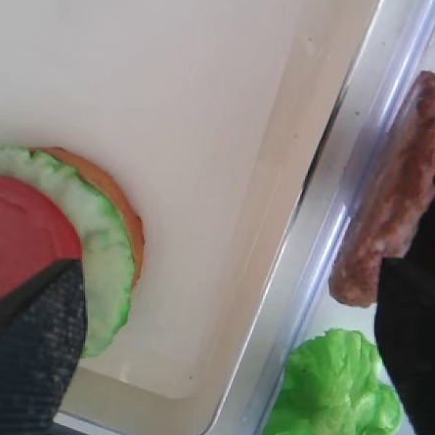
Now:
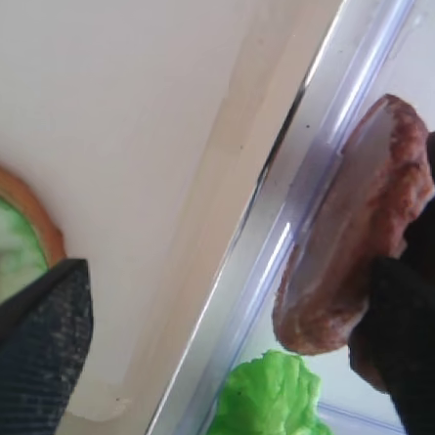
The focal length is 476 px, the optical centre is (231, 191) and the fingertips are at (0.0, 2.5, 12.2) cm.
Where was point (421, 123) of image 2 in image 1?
out of view
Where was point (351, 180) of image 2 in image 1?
[391, 147]
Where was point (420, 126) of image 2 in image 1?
out of view
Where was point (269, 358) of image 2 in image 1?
[331, 335]
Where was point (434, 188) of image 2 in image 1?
out of view
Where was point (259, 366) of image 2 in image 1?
[322, 343]
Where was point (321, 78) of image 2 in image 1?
[366, 68]
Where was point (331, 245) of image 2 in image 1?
[371, 199]
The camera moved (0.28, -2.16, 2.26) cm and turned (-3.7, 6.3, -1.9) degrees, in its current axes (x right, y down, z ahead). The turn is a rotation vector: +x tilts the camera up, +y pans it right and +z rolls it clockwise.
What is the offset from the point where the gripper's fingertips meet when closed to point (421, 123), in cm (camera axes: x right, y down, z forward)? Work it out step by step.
Match in image 1: out of view, so can't triangulate
Depth by eye ≈ 13.2 cm
Right of the camera = (x − centre x) × depth ÷ focal length = (421 − 231) × 13.2 ÷ 476 = 5.3 cm
Down from the camera = (y − centre y) × depth ÷ focal length = (123 − 191) × 13.2 ÷ 476 = -1.9 cm
From the fingertips = (right, down, depth) − fingertips = (5.3, -1.9, 13.2) − (0.0, 2.5, 12.2) = (5.3, -4.4, 1.0) cm
Between the fingers? no
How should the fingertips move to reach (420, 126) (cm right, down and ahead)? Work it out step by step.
Match in image 1: out of view, so can't triangulate
Depth by eye ≈ 13.0 cm
Right of the camera = (x − centre x) × depth ÷ focal length = (420 − 231) × 13.0 ÷ 476 = 5.2 cm
Down from the camera = (y − centre y) × depth ÷ focal length = (126 − 191) × 13.0 ÷ 476 = -1.8 cm
From the fingertips = (right, down, depth) − fingertips = (5.2, -1.8, 13.0) − (0.0, 2.5, 12.2) = (5.2, -4.3, 0.8) cm
Between the fingers? no
